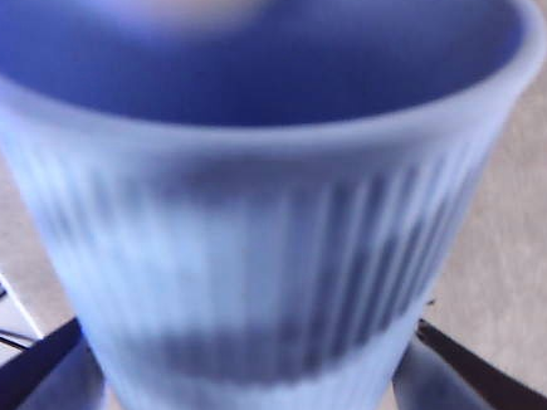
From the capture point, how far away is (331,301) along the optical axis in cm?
7.3

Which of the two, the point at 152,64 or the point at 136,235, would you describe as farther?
the point at 152,64

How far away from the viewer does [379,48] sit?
108mm

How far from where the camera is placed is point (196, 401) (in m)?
0.087

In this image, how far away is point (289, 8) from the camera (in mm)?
115

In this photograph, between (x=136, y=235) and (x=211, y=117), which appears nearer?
(x=136, y=235)

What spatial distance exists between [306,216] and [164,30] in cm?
6.7

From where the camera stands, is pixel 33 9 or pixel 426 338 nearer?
pixel 33 9

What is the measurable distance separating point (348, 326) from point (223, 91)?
0.066m

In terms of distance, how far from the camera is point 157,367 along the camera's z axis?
0.274 ft

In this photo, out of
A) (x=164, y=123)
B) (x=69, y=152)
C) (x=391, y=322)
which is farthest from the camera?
(x=164, y=123)

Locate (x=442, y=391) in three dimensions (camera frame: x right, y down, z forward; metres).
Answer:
(0.030, 0.033, 0.102)

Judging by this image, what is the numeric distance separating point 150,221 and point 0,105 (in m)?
0.021

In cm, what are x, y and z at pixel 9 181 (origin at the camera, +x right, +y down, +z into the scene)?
(-8.9, -0.8, 18.9)

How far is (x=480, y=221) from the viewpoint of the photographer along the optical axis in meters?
0.279

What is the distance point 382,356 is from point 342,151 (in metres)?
0.046

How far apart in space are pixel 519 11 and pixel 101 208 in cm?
11.0

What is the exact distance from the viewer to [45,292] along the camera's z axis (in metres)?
0.206

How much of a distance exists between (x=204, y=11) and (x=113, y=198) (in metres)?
0.072

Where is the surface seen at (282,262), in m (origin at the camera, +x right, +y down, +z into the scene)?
(0.001, 0.007, 0.066)

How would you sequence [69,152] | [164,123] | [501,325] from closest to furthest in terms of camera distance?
[69,152] → [164,123] → [501,325]

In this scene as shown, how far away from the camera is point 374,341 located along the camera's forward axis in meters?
0.085

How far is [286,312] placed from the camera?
72 millimetres
